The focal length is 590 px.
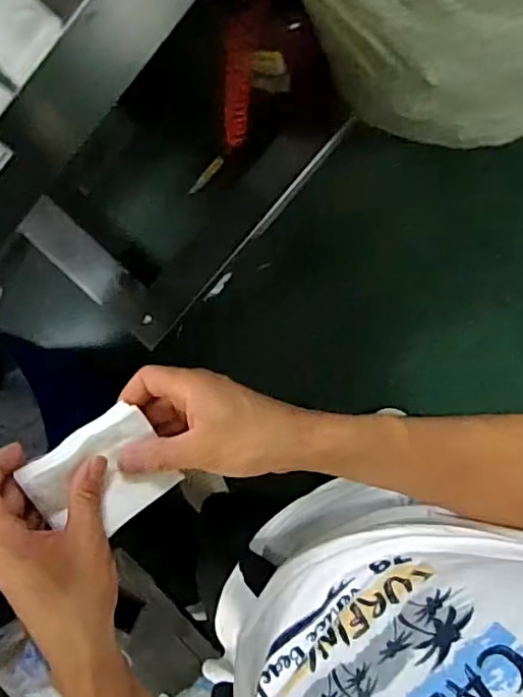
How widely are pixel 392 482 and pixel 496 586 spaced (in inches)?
4.76

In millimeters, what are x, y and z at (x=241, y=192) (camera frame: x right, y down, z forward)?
(-51, -370, 1469)

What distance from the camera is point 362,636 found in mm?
345

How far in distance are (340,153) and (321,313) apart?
38.8 cm

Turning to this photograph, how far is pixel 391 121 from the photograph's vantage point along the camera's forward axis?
3.684 ft

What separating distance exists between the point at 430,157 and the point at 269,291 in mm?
486

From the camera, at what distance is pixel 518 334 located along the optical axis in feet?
4.951

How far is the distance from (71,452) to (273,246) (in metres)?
1.172

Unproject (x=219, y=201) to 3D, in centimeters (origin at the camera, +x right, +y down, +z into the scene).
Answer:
(-10.5, -34.8, 146.3)

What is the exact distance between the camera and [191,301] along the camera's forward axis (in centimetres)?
146.8

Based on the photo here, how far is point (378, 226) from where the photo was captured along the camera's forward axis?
1.537m

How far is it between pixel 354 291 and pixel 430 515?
3.753ft

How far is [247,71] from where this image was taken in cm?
136.2

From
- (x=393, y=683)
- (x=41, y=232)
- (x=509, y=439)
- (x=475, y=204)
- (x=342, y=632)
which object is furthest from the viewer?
(x=475, y=204)

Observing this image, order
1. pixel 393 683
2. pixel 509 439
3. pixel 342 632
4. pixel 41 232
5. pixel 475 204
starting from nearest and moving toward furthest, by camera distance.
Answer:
pixel 393 683 → pixel 342 632 → pixel 509 439 → pixel 41 232 → pixel 475 204

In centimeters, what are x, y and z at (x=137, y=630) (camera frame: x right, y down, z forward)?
(-25.3, 57.6, 113.6)

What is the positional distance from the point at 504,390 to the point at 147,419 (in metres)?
1.296

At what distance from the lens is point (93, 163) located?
133.1cm

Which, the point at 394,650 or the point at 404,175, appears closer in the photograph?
the point at 394,650

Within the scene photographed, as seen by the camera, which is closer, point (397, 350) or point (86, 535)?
point (86, 535)

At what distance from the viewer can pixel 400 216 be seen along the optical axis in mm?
1527

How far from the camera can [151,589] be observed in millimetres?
1189

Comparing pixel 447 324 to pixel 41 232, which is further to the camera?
pixel 447 324
